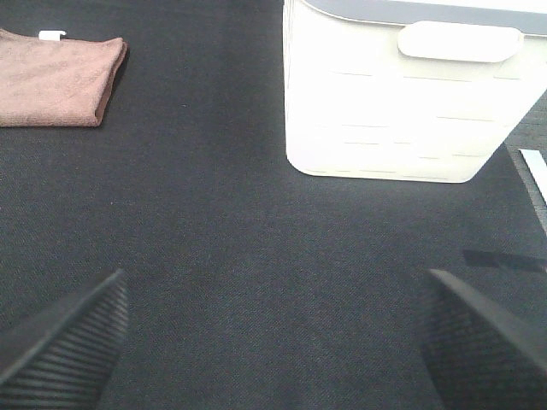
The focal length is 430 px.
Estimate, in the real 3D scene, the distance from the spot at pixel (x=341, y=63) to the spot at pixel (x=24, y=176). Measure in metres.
That's roughly 0.330 m.
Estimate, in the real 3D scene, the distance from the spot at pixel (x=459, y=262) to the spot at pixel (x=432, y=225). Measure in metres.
That's roughly 0.046 m.
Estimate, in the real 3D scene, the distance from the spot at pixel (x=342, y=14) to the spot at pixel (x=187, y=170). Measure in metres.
That's roughly 0.232 m.
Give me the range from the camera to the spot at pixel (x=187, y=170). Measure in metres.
Looks like 0.457 m.
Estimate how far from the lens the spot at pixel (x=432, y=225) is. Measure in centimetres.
The camera is 43.6 cm from the spot at pixel (x=432, y=225).
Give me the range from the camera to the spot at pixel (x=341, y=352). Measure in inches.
13.6 in, roughly.
